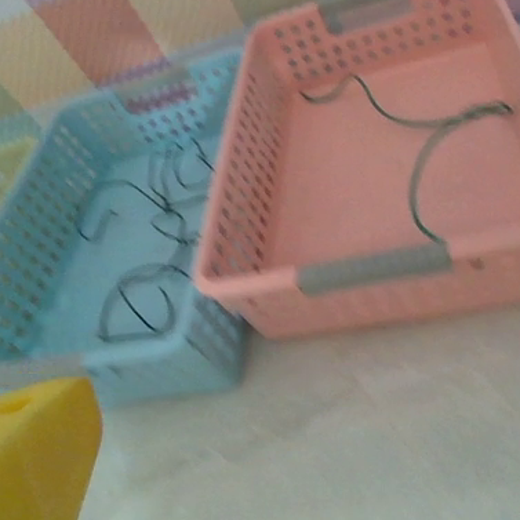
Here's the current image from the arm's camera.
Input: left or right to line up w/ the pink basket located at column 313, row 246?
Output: left
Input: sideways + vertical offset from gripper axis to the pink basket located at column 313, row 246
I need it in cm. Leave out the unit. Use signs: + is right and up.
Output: (-1, -14)
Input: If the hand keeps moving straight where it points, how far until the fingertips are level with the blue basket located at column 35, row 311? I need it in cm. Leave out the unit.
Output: 29
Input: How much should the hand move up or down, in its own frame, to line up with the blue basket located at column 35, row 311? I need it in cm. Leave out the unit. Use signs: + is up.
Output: -21
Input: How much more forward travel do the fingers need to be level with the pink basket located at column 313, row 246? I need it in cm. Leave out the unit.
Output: 28
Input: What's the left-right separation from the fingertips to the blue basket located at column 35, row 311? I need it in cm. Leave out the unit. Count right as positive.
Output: -24
